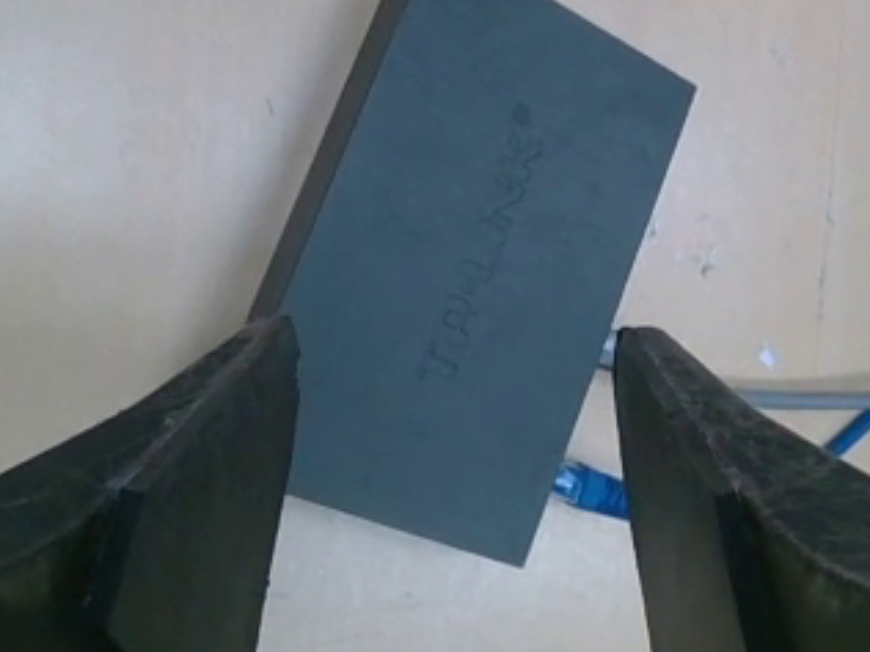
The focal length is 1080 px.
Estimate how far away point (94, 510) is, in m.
0.08
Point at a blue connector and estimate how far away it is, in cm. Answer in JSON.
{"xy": [587, 485], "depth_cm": 33.5}
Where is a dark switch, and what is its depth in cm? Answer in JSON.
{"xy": [485, 237], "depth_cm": 30.7}
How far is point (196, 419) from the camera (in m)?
0.10
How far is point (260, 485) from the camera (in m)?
0.12
